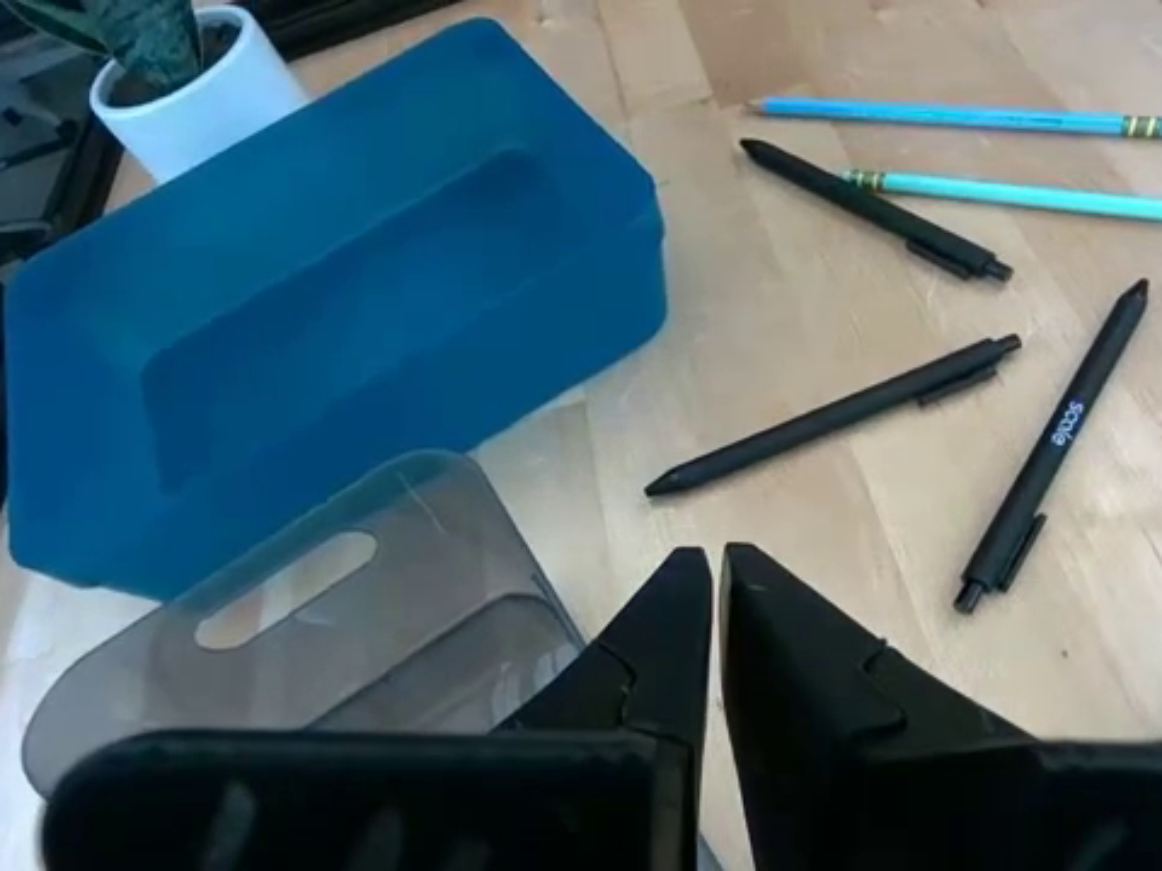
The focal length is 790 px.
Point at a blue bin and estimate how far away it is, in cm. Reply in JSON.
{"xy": [323, 315], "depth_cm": 38.7}
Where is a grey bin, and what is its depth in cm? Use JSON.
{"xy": [347, 632], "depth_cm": 25.6}
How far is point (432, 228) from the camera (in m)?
0.402
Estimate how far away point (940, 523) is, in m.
0.259
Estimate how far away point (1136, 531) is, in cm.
24.2
